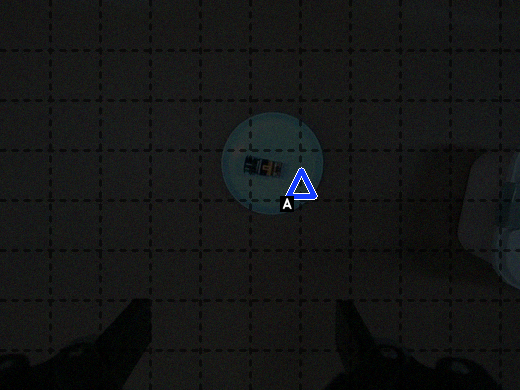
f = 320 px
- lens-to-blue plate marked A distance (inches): 23.2
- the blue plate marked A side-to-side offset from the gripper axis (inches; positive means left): -3.2
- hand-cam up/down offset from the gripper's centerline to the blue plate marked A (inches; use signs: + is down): -2.1
